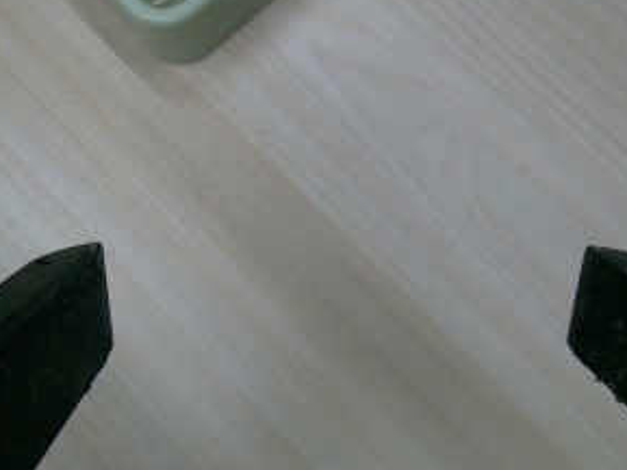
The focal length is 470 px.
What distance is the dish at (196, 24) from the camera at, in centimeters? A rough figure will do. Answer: 20 cm
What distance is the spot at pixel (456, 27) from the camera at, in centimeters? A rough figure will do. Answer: 23 cm
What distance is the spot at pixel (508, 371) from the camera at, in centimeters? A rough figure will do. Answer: 21 cm
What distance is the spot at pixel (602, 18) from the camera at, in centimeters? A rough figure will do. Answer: 23 cm
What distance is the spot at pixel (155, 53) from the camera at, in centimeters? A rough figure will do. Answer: 21 cm
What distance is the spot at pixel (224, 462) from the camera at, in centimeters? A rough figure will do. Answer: 20 cm
